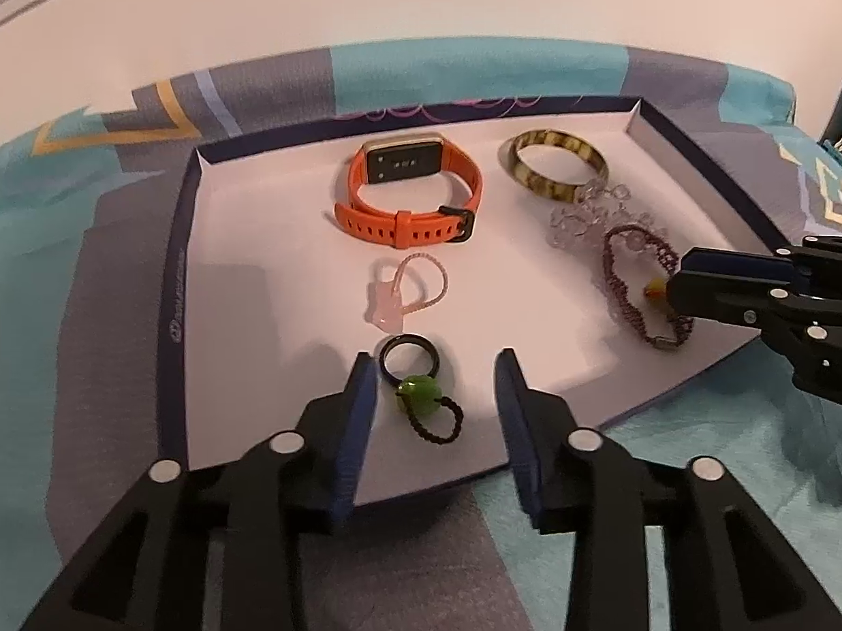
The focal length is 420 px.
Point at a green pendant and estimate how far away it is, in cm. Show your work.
Location: (422, 393)
Opposite edges: (397, 391), (439, 400)
Apparent size = sqrt((439 - 397)**2 + (400 - 391)**2) = 43 px
Real size ~ 1.4 cm
Distance from the camera = focal length * real size / apparent size = 420 * 1.4 / 43 = 13.7 cm
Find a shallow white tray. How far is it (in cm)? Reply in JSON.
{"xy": [278, 285], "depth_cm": 17.2}
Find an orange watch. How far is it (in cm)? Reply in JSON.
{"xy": [395, 159], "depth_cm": 21.0}
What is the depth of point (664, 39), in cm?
32.8
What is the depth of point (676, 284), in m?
0.147
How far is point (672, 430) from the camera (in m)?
0.137
